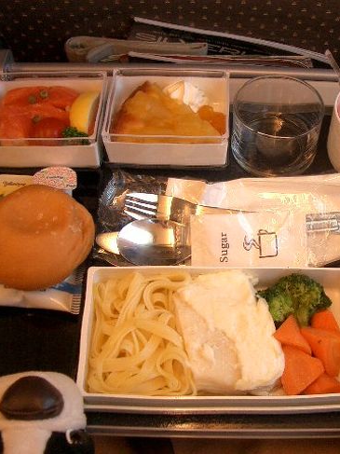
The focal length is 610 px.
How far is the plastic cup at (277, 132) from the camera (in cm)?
48.5
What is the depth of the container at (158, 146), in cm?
50.3
